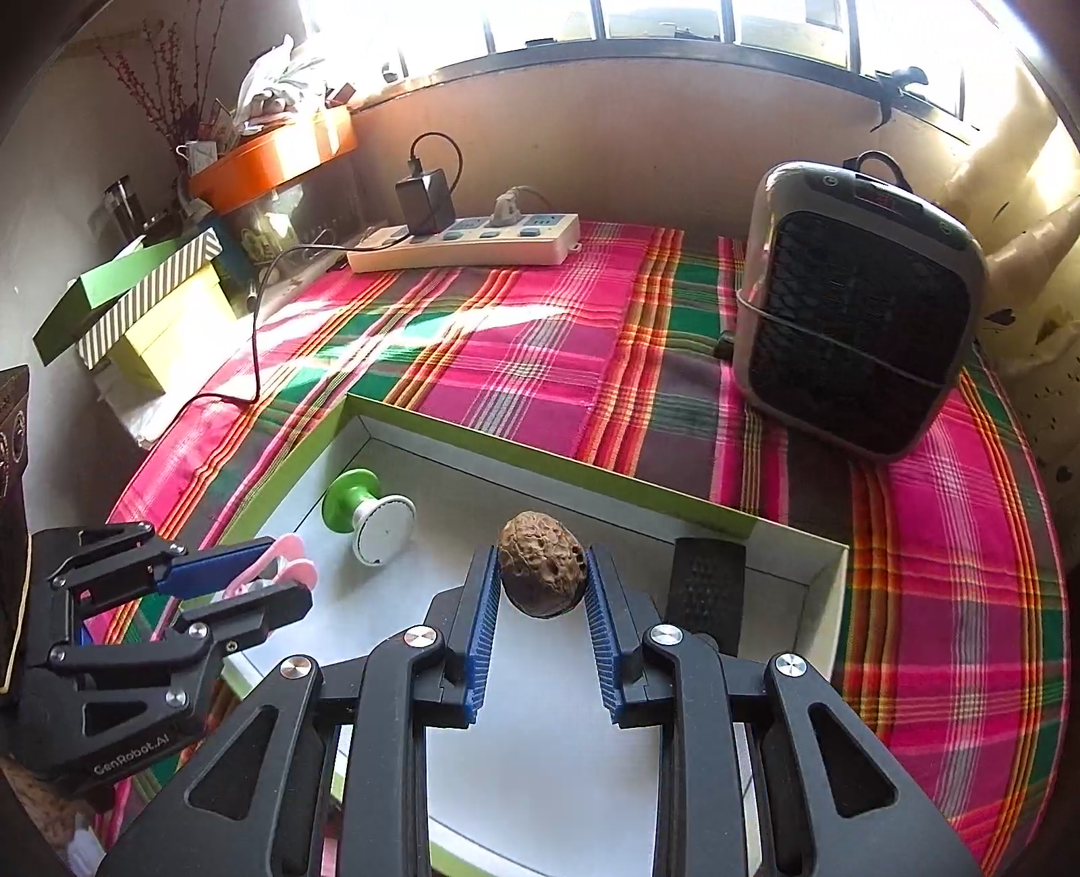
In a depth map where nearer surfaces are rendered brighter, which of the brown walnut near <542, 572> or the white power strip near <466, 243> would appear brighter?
The brown walnut.
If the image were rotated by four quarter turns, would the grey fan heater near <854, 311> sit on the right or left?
Right.
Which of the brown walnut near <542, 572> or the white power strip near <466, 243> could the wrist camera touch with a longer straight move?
The white power strip.
